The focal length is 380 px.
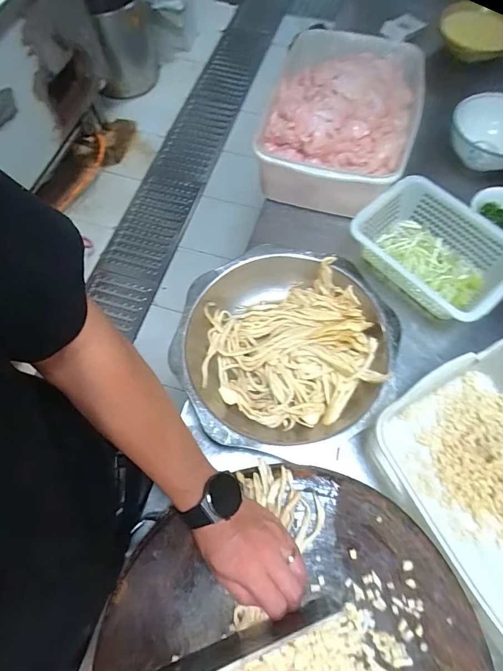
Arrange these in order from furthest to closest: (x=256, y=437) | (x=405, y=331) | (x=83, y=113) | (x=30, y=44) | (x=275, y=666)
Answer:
(x=83, y=113), (x=30, y=44), (x=405, y=331), (x=256, y=437), (x=275, y=666)

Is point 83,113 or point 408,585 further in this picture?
point 83,113

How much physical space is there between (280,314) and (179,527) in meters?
0.348

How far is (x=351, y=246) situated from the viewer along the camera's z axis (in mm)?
705

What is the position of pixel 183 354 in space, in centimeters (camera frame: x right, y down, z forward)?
(-10.3, 2.9, 57.4)

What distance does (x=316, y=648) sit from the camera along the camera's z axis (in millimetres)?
393

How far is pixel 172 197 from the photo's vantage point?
5.612 ft

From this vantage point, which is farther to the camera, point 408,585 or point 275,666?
point 408,585

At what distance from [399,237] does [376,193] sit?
0.097 meters

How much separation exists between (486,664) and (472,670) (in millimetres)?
17

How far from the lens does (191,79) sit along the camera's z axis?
193.0cm

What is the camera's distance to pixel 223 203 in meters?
1.650

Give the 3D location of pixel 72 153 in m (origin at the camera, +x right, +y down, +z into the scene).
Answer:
(-0.789, -0.804, 1.662)

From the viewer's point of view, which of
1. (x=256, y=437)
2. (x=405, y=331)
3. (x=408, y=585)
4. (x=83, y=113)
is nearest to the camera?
(x=408, y=585)

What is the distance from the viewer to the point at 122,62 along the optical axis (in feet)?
5.962

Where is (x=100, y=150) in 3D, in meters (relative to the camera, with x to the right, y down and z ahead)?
(-0.663, -0.813, 1.661)

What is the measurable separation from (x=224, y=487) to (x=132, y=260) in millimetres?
1362

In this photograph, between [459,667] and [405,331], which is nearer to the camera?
[459,667]

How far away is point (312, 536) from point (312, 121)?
2.178 feet

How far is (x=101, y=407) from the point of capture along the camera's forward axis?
1.131ft

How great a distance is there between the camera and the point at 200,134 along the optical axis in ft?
5.789

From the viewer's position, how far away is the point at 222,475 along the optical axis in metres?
0.420

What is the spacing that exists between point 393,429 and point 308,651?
0.994ft
